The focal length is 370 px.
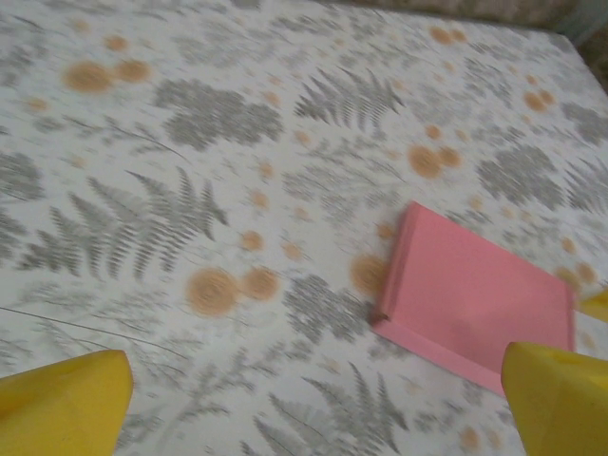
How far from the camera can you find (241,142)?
37.2 centimetres

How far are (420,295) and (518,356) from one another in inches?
9.64

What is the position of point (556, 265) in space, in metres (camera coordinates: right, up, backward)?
(0.299, -0.044, -0.440)

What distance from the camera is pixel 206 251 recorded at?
0.314 meters

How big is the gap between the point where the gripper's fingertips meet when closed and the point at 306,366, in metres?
0.220

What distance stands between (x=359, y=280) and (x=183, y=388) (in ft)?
0.572

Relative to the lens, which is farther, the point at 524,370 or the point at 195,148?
the point at 195,148

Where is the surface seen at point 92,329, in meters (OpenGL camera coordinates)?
(-0.154, -0.072, -0.264)

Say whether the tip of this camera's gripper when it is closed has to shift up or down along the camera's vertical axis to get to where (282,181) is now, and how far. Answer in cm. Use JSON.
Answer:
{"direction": "up", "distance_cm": 8.1}

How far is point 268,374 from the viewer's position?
0.943 ft

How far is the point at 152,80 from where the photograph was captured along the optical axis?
370mm

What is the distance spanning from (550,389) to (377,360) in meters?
0.258

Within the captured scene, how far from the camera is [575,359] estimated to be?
79mm

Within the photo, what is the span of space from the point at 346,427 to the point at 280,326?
94 mm

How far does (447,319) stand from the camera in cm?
32.4

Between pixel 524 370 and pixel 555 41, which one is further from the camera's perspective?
pixel 555 41

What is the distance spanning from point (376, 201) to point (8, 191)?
326mm

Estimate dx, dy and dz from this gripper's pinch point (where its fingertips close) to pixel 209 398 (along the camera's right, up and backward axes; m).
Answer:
(-0.073, -0.089, -0.174)

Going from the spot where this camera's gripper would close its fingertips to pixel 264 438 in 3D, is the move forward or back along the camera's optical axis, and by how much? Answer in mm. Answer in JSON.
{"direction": "forward", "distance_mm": 175}

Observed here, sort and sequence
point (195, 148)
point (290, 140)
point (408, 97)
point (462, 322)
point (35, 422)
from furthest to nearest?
1. point (408, 97)
2. point (290, 140)
3. point (195, 148)
4. point (462, 322)
5. point (35, 422)

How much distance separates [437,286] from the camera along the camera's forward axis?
335mm

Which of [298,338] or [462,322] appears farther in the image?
[462,322]

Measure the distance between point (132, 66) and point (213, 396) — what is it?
322mm

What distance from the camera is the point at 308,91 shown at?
1.417ft

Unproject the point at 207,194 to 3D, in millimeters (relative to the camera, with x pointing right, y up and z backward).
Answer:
(-91, 31, -337)

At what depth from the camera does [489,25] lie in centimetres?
64.3

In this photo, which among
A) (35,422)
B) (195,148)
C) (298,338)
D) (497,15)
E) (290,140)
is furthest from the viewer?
(497,15)
